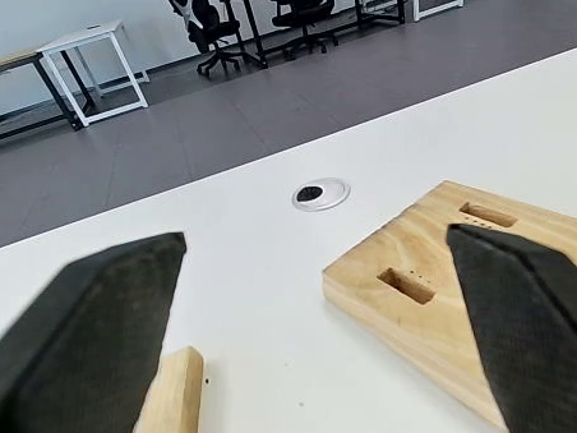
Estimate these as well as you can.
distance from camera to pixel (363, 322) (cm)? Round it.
24 cm
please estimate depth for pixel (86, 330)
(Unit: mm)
61 mm
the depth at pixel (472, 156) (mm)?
380 mm
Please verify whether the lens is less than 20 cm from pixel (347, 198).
nope
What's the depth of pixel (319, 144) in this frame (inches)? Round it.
18 in
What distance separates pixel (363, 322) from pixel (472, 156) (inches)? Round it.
9 in
